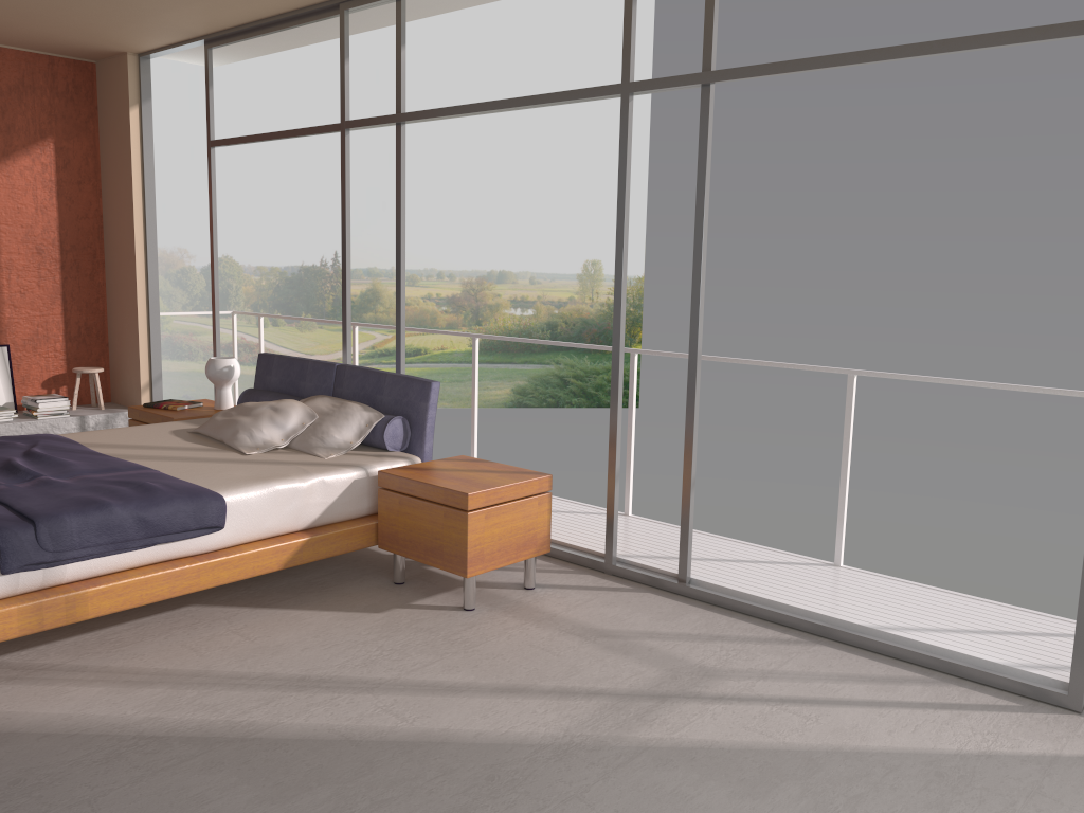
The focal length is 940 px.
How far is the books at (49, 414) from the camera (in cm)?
753.6
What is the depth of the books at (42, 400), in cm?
752.0
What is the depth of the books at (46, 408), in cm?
752.5
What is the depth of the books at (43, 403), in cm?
752.0
